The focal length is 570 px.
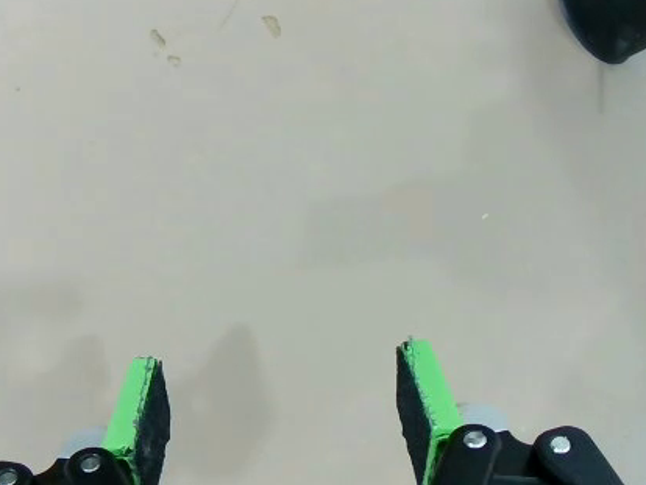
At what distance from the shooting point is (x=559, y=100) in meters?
0.333

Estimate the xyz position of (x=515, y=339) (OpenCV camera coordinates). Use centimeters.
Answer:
(11.2, 5.6, 31.3)

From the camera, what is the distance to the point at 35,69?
0.774 ft

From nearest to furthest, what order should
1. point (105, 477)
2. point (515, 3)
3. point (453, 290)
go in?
point (105, 477) < point (453, 290) < point (515, 3)

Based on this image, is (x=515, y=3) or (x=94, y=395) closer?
(x=94, y=395)

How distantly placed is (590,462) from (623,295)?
29.6 cm

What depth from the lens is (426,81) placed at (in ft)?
0.989

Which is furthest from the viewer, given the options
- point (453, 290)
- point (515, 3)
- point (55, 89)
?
point (515, 3)

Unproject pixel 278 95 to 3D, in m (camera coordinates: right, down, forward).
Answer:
(-0.021, -0.073, 0.274)

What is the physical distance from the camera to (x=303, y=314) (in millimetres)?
273

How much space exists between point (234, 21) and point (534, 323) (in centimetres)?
23.8

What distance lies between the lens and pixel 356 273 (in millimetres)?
283

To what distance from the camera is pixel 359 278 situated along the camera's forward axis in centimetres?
28.3

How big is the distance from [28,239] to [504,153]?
0.258 m

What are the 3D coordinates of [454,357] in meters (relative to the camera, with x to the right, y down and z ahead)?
(0.073, 0.063, 0.299)

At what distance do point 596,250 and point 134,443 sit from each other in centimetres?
32.0

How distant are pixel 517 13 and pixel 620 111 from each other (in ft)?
0.339

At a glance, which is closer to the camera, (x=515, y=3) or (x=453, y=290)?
(x=453, y=290)

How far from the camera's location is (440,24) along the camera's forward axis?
12.08 inches

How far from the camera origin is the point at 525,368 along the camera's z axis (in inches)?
12.39

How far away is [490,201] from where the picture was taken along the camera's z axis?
0.311 metres

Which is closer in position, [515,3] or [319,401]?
[319,401]

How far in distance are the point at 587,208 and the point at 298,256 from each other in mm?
194
